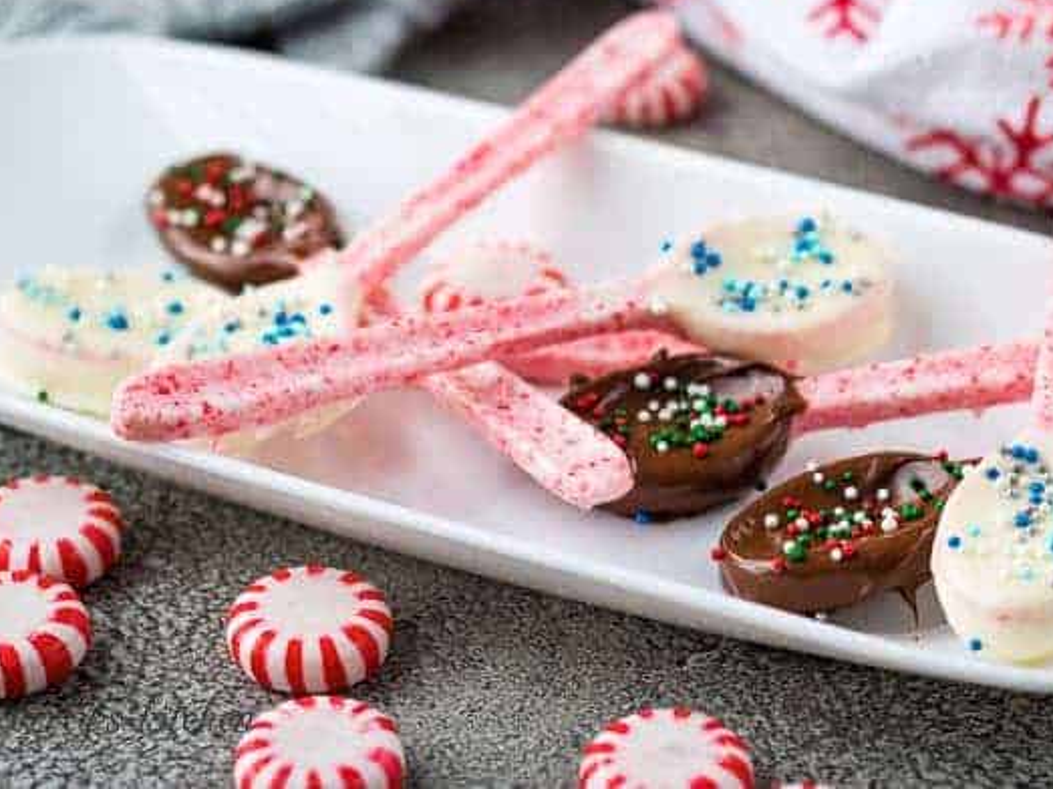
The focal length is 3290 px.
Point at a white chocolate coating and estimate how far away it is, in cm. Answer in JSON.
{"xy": [782, 292], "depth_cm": 54.1}
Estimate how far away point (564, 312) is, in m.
0.528
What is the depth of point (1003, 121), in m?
0.594
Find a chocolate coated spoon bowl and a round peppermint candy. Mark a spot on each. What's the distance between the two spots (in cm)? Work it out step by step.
Chocolate coated spoon bowl: at (838, 532), depth ≈ 48.9 cm
Round peppermint candy: at (309, 630), depth ≈ 48.4 cm
Difference in the image plane ≈ 8.0 cm
Depth difference = 48.9 − 48.4 = 0.5 cm
Total distance = √(difference in the image plane² + depth difference²) = √(8.0² + 0.5²) = 8.0 cm
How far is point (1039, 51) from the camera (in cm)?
59.0
